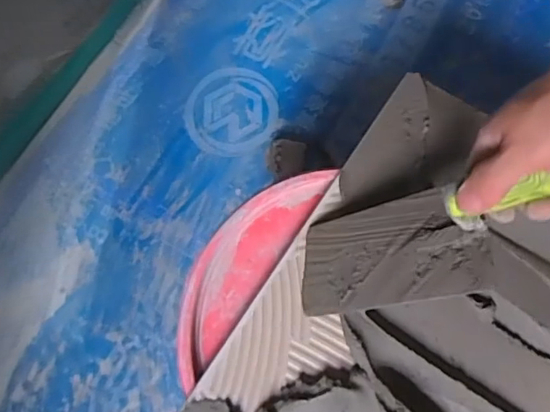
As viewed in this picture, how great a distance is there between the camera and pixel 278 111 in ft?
3.089

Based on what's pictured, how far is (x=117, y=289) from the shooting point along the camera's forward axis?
914 millimetres

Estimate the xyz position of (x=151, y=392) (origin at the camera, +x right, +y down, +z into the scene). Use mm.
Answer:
(-179, 273, 881)

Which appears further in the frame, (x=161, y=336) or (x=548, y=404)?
(x=161, y=336)

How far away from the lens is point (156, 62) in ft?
3.222

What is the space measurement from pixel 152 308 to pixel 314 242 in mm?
458

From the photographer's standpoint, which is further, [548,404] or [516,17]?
[516,17]

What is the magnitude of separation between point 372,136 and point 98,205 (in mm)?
558

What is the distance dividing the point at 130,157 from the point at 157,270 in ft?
0.654

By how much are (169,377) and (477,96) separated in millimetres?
677

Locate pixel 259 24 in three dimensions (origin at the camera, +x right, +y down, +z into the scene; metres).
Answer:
(-0.028, -0.341, 0.976)

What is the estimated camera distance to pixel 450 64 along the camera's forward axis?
0.911 metres

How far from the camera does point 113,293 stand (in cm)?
91.3

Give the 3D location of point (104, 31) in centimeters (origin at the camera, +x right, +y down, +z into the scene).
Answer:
(-30.9, -32.4, 99.1)

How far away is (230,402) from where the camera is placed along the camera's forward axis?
51.8cm

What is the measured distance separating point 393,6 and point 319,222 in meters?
0.574

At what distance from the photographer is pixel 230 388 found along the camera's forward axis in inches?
20.50

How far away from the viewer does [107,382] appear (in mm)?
889

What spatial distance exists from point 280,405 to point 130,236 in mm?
503

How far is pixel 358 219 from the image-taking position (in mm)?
501
